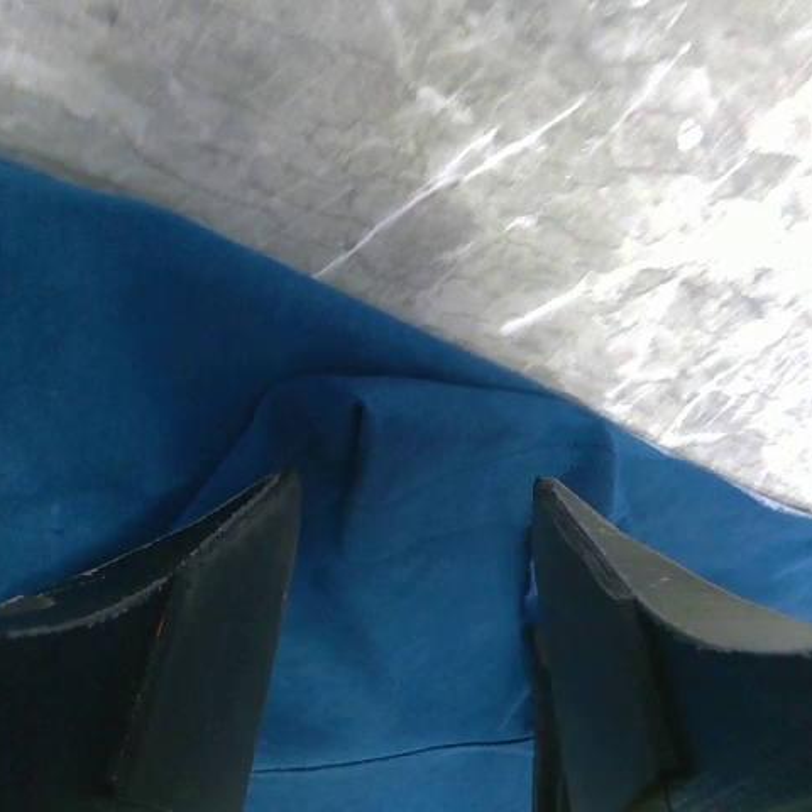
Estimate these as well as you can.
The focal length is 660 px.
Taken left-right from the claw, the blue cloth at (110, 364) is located 5.9 cm left.
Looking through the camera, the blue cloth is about 13.0 cm away.
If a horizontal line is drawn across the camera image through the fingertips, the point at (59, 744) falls below it.
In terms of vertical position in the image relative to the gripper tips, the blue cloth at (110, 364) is further up.
